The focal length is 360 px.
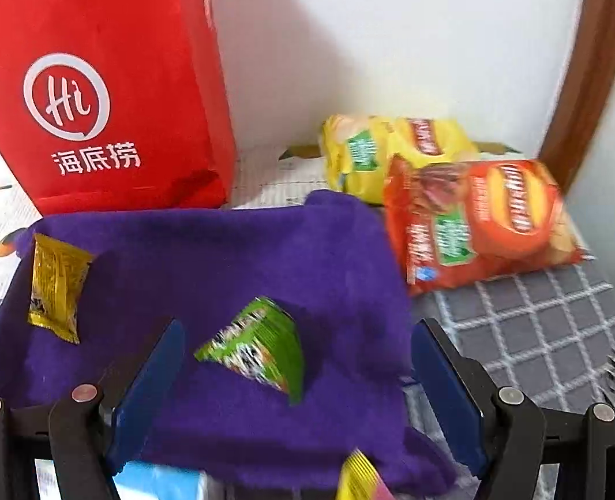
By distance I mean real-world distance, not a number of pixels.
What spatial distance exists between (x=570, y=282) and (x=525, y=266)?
2.60 inches

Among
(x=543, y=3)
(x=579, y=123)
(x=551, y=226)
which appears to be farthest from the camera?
(x=579, y=123)

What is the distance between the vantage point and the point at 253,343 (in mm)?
207

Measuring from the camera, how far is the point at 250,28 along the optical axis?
305 mm

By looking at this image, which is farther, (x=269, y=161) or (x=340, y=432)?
(x=269, y=161)

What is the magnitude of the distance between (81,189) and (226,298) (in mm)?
183

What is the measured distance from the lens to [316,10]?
0.979 ft

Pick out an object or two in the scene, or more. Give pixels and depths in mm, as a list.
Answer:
- red chip bag [481,222]: 264 mm
- yellow chip bag [382,153]: 318 mm
- cloth [205,262]: 296 mm
- green packet [259,349]: 205 mm
- yellow packet [57,291]: 237 mm

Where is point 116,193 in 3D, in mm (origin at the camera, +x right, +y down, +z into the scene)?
(-180, -52, 298)

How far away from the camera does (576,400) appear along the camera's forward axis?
0.676ft

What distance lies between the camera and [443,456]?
193 millimetres

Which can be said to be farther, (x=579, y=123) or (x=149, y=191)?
(x=579, y=123)

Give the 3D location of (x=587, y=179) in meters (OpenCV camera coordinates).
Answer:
(0.424, -0.097, 0.405)

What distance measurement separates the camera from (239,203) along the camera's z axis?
1.158 feet

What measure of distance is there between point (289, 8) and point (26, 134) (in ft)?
0.92

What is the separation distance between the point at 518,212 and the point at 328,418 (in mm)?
224

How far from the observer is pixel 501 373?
9.07 inches

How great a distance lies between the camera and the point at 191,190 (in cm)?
30.7
